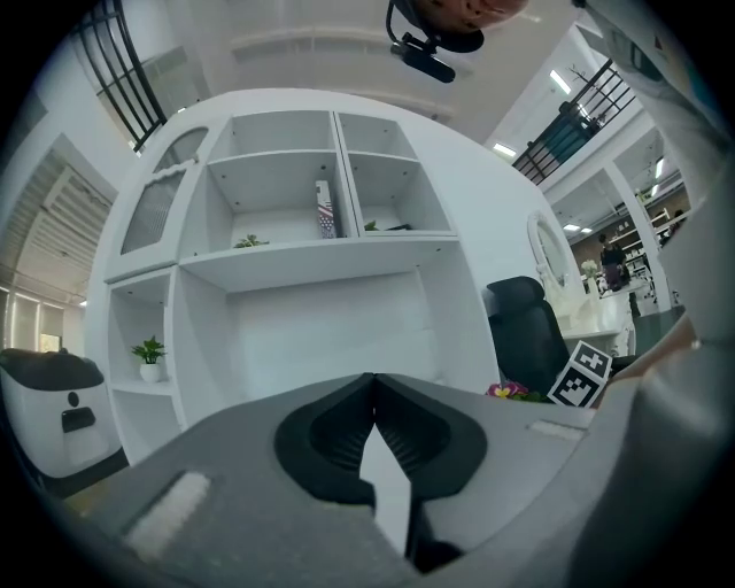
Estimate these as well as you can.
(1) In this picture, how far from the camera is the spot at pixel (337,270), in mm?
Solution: 500 mm or so.
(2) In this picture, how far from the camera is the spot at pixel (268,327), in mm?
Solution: 515 mm or so.
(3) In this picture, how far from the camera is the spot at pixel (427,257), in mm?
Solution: 543 mm or so.
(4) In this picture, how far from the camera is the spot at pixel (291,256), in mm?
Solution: 360 mm or so.
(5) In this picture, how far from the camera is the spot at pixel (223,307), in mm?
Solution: 436 mm or so.
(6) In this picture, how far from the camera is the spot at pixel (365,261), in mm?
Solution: 476 mm or so.
